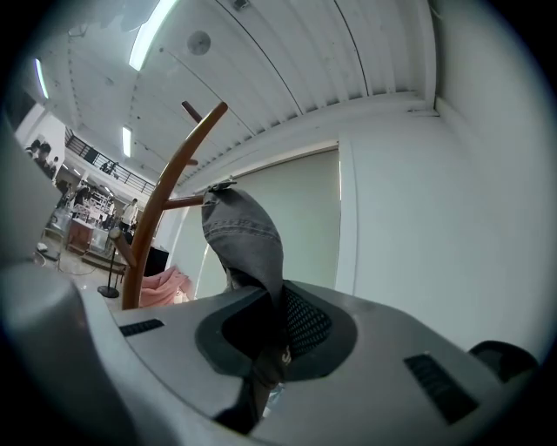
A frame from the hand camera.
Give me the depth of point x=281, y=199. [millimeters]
1451 mm from the camera.
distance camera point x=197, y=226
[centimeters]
Approximately 234.9 cm.
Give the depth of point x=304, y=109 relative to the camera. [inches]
49.6 in from the camera.
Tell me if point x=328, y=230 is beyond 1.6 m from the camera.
No.
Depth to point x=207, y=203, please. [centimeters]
Somewhere near 11.7 cm.
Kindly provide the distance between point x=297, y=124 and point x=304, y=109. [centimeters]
Around 20.8 cm, point to point.
